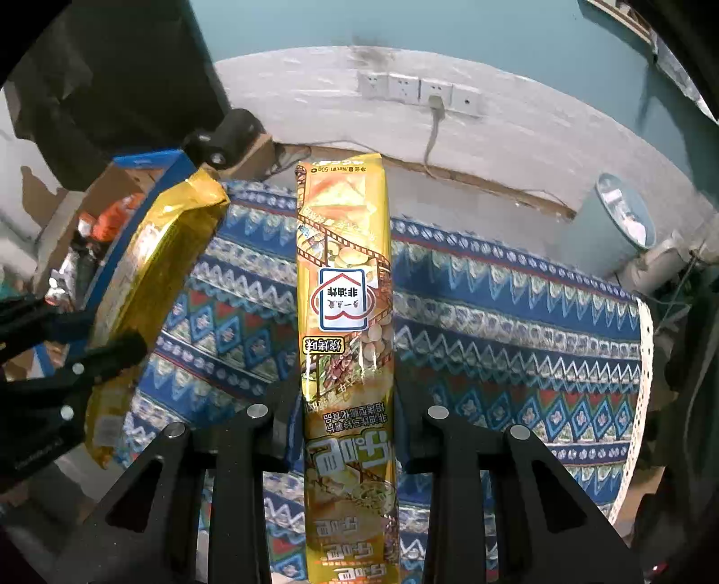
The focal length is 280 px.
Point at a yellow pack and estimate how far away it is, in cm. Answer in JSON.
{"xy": [343, 222], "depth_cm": 10.9}
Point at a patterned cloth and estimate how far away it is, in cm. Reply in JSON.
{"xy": [508, 335], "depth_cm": 25.1}
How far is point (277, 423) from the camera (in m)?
0.074
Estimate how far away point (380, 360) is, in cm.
9.4
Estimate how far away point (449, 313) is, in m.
0.266
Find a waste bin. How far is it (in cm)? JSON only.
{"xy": [580, 242], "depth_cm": 55.7}
